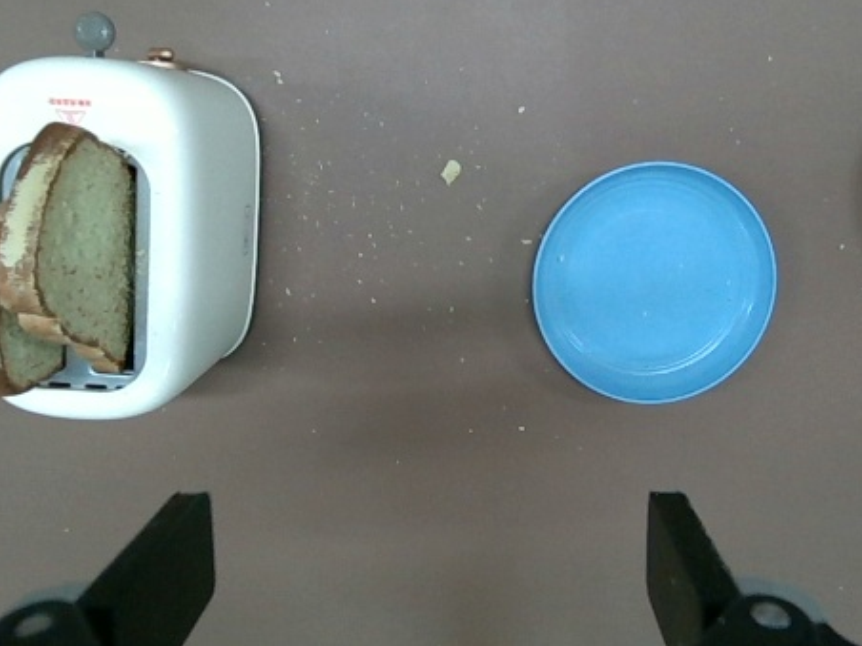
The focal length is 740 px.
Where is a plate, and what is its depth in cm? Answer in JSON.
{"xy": [656, 273], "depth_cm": 61.3}
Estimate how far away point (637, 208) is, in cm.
60.5
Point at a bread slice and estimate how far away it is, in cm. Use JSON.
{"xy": [63, 269], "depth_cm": 37.7}
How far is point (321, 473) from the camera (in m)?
0.632
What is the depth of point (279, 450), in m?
0.628
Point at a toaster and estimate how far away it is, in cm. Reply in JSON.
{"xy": [182, 124], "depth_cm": 44.5}
